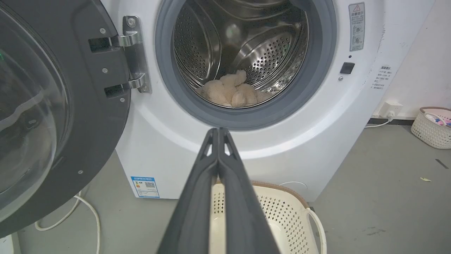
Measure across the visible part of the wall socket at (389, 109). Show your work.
Actual size ≈ 10.9 cm
Edge pixels: (380, 109), (400, 110)
Size in pixels = √((400 - 380)² + (110 - 109)²) = 20 px
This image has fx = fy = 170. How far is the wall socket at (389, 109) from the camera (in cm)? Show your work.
Distance = focal length · actual size / size in pixels = 170 · 10.9 / 20 = 92.7 cm
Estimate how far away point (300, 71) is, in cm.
38.5
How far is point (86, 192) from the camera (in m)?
0.596
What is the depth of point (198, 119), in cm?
40.7
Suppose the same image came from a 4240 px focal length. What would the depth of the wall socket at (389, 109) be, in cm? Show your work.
Distance = focal length · actual size / size in pixels = 4240 · 10.9 / 20 = 2310.8 cm
